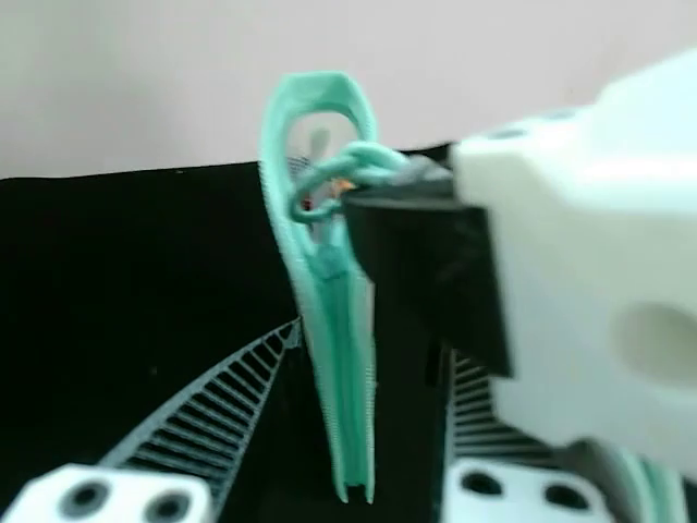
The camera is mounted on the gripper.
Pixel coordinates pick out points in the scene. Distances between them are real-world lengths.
The distance separating point (196, 497) and point (514, 495) is roughly 0.047 m.
The estimated depth of point (514, 495) from the camera is 0.074 m.
Point (175, 422) lies at roughly 0.093 m from the camera.
Looking through the camera, point (196, 497) is about 0.073 m away.
